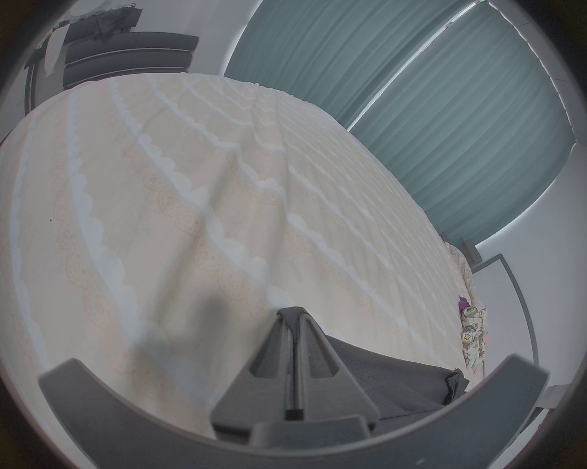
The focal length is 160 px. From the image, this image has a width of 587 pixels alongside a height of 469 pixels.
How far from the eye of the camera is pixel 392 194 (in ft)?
1.796

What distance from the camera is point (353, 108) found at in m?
1.076

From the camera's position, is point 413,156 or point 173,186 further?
point 413,156

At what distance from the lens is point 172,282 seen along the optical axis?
7.8cm

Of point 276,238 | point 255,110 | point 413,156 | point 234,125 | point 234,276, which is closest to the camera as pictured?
point 234,276

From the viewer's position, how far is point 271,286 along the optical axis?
0.366ft

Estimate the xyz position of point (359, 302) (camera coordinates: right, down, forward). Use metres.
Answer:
(0.071, 0.071, 0.153)

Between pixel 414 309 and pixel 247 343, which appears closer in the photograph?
pixel 247 343

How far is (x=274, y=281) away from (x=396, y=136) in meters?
1.549

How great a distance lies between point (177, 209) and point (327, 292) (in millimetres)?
142

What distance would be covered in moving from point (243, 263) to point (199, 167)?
0.336ft

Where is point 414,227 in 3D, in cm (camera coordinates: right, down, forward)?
(44.1, -2.9, 49.4)

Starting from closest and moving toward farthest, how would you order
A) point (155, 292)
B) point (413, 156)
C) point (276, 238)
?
point (155, 292) < point (276, 238) < point (413, 156)

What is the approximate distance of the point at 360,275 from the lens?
176 millimetres

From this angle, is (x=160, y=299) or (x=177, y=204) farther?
(x=177, y=204)

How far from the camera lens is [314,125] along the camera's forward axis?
0.470 m

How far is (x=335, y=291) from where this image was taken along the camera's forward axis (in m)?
0.143

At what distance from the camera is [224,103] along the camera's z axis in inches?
9.52

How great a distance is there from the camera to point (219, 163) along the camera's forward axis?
14.7 centimetres

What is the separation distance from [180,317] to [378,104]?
1.620 meters

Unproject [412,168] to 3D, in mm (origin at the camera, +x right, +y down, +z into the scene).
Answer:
(1056, -584, 1132)

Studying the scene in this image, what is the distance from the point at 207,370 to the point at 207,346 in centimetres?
1.4

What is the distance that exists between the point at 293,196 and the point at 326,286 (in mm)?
108
